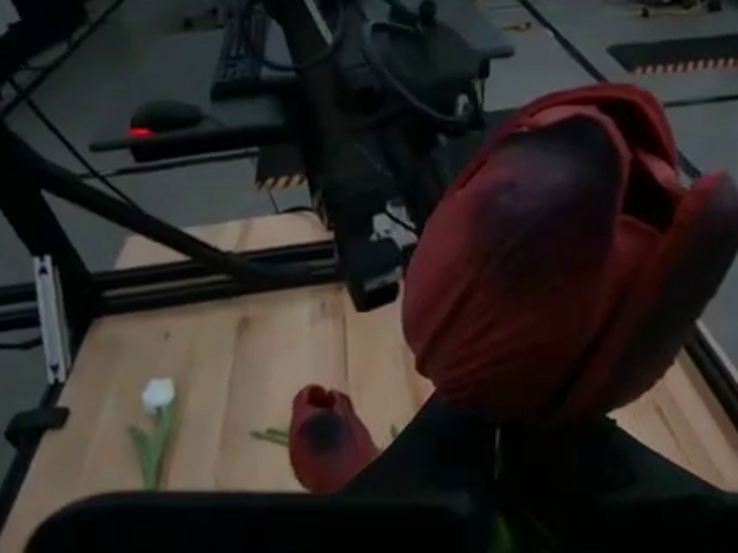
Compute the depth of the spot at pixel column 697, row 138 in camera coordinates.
around 2465 millimeters
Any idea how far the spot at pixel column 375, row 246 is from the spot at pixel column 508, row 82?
around 3002 millimeters
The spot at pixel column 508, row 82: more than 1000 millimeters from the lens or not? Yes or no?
yes
